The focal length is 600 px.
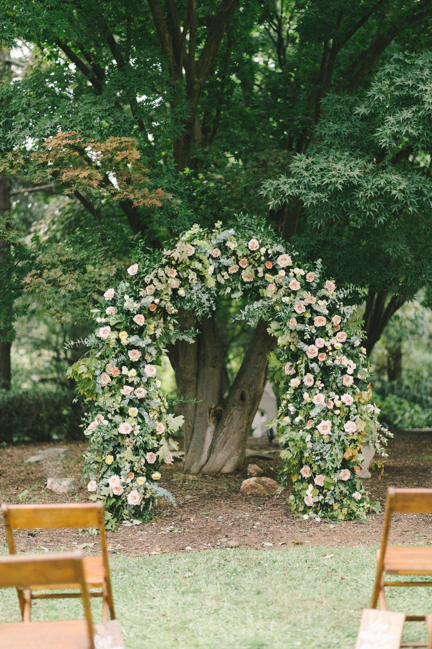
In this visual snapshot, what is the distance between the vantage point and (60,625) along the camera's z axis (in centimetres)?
272

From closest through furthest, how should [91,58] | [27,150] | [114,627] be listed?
[114,627] → [27,150] → [91,58]

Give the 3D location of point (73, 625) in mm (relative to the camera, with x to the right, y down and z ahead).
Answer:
(-644, 1356, 2725)

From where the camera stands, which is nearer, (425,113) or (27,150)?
(425,113)

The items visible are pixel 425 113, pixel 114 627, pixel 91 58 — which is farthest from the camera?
pixel 91 58

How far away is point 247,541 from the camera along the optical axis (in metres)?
5.39

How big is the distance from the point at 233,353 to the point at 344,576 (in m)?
12.9

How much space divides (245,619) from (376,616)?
86 cm

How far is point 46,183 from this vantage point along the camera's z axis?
40.7 feet

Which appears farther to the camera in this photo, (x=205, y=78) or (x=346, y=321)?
(x=205, y=78)

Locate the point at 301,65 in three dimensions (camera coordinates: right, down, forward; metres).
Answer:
(1.21, -3.66, 8.55)

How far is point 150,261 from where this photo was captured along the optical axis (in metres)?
6.16

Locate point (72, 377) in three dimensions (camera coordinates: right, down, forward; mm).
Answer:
(-1427, 531, 6008)

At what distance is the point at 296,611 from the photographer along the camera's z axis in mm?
3762

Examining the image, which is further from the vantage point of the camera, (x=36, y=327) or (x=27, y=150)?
(x=36, y=327)

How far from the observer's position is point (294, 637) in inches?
134

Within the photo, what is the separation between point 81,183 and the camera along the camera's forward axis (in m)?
6.30

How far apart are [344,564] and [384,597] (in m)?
1.41

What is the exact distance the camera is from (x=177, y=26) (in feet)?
24.2

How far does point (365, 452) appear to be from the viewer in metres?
8.07

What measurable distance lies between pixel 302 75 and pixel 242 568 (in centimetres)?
675

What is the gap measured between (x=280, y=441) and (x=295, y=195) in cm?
247

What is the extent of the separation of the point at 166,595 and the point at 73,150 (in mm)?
4395
